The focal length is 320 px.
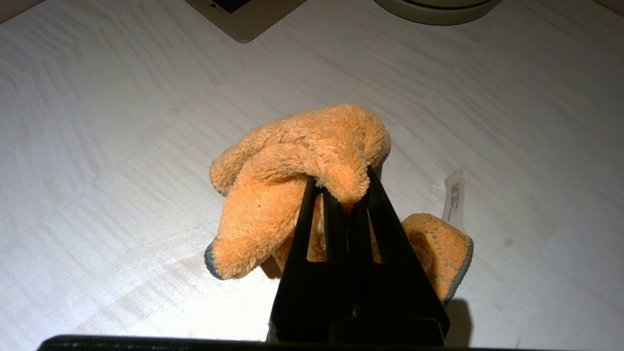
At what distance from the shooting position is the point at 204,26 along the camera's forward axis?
0.992 ft

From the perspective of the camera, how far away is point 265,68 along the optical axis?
285 millimetres

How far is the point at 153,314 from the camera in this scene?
204mm

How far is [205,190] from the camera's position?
23.8cm

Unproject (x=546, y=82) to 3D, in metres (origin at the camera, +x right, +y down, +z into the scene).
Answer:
(0.213, -0.089, 0.289)

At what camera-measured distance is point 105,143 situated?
0.827 feet

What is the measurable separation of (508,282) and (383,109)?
160 mm

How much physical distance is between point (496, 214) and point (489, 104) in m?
0.102

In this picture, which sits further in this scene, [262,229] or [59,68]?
[59,68]

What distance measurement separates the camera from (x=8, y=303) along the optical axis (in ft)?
0.672

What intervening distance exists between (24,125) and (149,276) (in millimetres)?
174

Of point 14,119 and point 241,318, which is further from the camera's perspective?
point 14,119

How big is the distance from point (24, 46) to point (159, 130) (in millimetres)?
168

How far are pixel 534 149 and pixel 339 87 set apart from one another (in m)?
0.170

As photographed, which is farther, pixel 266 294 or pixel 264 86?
pixel 264 86

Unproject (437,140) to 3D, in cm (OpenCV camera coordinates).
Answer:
(10.1, -3.2, 26.1)

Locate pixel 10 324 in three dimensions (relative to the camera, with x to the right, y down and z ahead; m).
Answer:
(-0.194, 0.093, 0.200)

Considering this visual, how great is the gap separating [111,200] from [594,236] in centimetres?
35.9

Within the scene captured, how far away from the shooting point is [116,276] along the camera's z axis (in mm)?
212

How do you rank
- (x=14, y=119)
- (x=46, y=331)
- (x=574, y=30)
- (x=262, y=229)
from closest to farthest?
(x=262, y=229) < (x=46, y=331) < (x=14, y=119) < (x=574, y=30)

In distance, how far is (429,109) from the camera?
27.3cm

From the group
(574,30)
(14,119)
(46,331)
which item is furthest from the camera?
(574,30)

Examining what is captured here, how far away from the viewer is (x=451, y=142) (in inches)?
10.25
